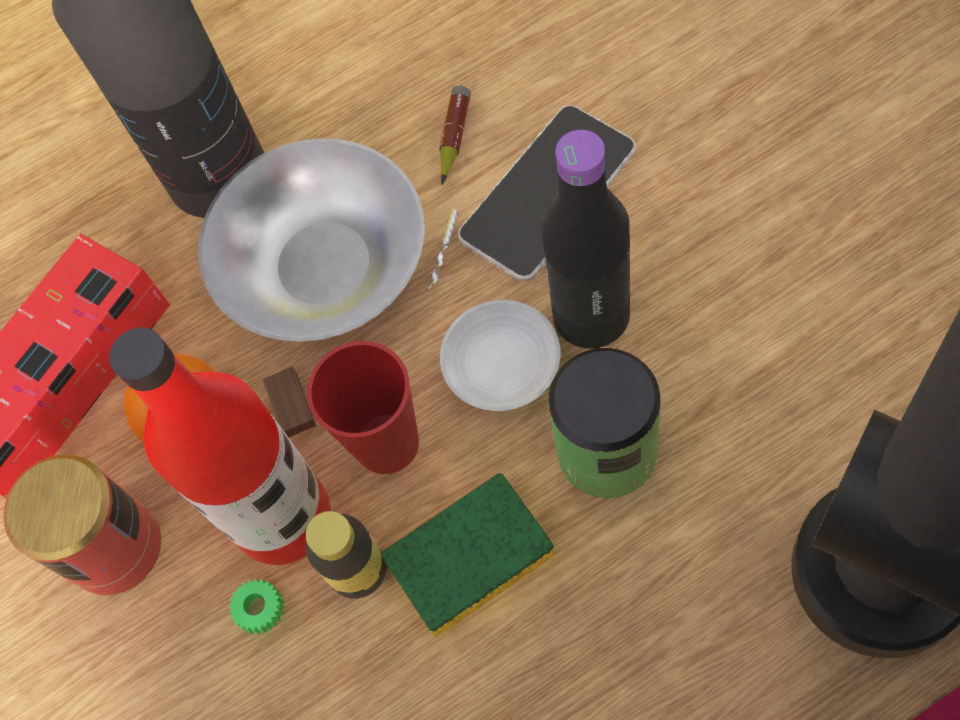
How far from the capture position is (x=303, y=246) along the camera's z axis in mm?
1028

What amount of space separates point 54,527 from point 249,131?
35.8 cm

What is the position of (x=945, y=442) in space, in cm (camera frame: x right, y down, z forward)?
(22.6, 4.0, 61.3)

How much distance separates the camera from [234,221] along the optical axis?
3.339ft

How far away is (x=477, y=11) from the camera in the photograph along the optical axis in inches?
43.66

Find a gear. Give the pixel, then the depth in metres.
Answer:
(245,601), 0.907 metres

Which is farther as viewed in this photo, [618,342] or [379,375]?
[618,342]

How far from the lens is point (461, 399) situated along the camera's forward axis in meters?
0.964

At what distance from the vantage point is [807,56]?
1053 mm

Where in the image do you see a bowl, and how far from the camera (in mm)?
(311,240), 1030 mm

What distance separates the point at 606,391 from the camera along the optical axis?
0.835m

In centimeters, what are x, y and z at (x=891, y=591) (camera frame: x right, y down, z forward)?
(25.7, 14.5, 78.8)

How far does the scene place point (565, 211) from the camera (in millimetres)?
816

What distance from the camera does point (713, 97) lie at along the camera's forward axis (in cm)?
104.7

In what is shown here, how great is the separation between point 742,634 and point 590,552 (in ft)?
0.391

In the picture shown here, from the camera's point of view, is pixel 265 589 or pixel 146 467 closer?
pixel 265 589

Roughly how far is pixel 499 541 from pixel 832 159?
0.413 meters

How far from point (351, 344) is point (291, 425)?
11.9cm
